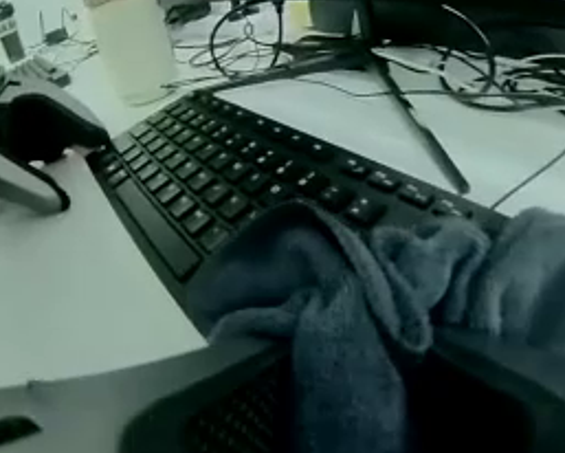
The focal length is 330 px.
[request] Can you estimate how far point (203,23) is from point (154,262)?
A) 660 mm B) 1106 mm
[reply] A) 660 mm
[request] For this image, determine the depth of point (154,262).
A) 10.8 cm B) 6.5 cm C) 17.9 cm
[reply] C) 17.9 cm
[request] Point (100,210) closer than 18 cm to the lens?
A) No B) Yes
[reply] A) No
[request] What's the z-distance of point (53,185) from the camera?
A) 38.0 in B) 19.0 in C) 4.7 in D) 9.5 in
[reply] D) 9.5 in
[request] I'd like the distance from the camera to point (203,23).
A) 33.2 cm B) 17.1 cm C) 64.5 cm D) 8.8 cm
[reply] C) 64.5 cm
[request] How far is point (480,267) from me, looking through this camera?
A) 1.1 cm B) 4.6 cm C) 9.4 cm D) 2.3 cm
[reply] C) 9.4 cm
